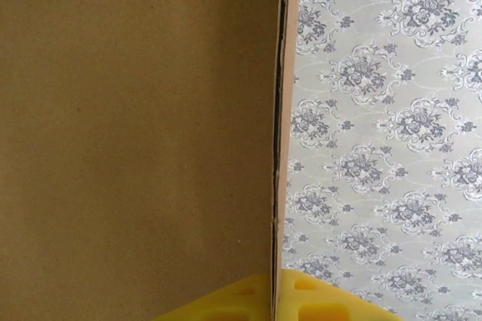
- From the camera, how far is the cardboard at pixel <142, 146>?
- 5.8 inches.
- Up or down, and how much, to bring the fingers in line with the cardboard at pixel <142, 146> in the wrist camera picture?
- Up: 0.6 inches.
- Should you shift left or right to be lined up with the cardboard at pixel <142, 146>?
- Left.
